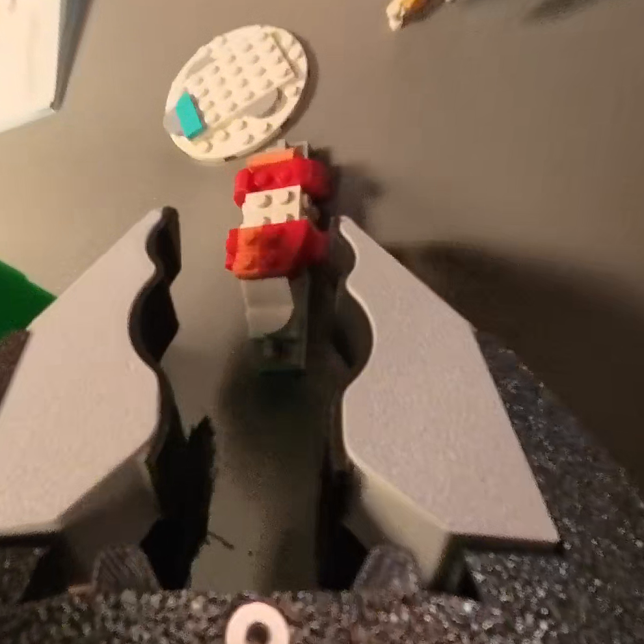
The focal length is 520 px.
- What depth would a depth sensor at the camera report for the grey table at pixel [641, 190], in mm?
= 150
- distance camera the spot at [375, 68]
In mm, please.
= 189
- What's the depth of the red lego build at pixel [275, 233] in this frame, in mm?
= 154
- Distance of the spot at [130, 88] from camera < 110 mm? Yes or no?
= No.
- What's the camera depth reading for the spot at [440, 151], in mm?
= 171
